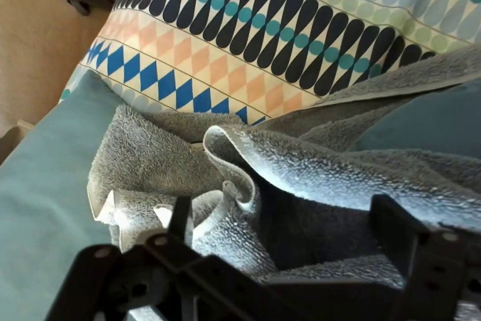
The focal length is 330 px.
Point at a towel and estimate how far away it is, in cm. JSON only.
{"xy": [279, 186], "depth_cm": 21.5}
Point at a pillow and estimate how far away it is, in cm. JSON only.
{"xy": [451, 122], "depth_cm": 27.5}
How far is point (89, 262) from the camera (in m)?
0.102
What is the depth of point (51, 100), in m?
1.125
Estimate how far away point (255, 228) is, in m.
0.229
